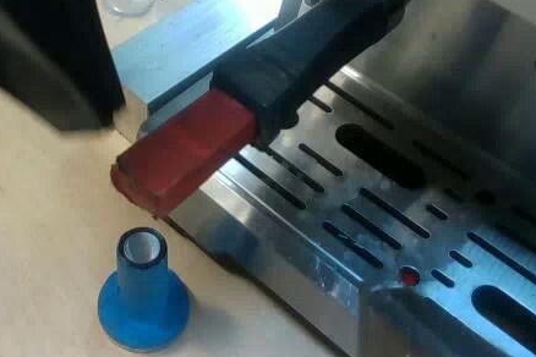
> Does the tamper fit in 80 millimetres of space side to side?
Yep
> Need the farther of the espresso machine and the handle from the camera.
The espresso machine
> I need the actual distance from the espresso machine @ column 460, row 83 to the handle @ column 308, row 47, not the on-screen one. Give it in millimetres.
Around 178 millimetres
